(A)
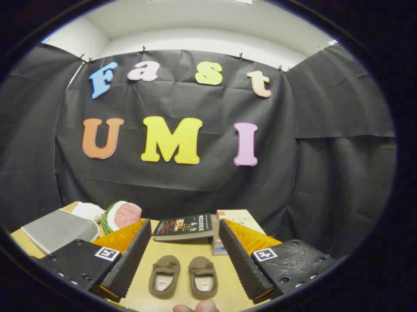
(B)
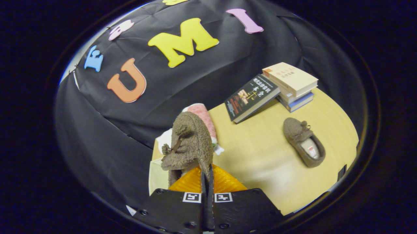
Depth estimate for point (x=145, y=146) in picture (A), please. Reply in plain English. Depth: 78.2 cm.
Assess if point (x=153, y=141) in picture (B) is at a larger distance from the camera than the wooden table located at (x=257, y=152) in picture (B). Yes.
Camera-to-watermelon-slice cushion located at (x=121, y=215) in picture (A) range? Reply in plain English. 45.9 cm, roughly.
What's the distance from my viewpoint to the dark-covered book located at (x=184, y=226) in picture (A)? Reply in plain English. It's 53.0 cm away.
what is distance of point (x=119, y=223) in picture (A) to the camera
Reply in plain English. 41.4 cm, roughly.
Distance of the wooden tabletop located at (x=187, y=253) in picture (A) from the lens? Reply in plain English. Its depth is about 41.9 cm.
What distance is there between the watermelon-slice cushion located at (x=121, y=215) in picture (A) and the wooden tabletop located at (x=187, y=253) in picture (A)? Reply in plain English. Best guess: 33.5 cm.
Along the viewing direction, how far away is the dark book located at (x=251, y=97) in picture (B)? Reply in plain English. It's 46.6 cm away.
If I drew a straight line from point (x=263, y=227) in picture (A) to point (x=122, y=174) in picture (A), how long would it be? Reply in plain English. Roughly 110.3 cm.
